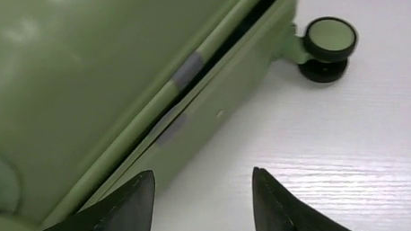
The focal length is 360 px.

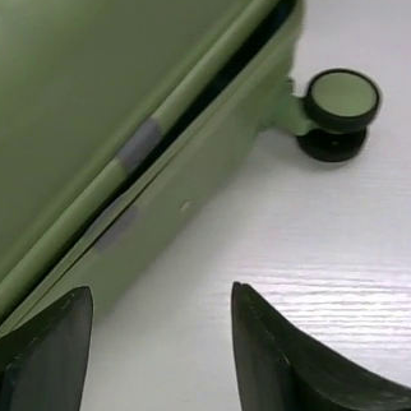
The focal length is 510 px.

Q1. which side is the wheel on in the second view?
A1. Right

